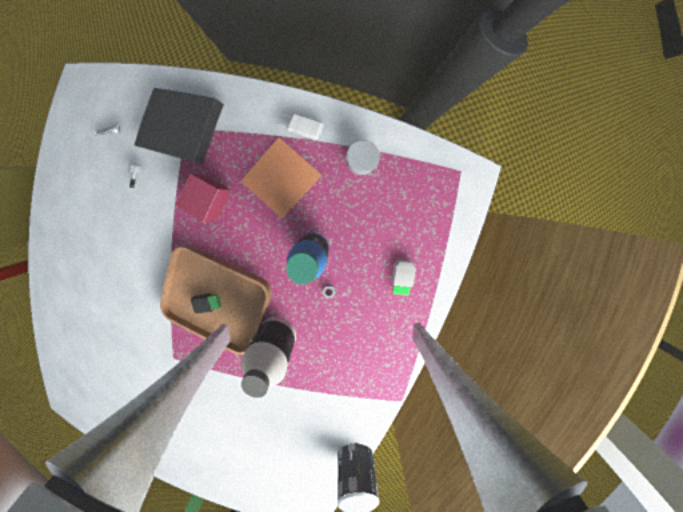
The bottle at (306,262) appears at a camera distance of 274 millimeters.
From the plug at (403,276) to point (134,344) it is 476 millimeters.
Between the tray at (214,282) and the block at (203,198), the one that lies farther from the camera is the tray.
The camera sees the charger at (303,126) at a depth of 347 millimeters.
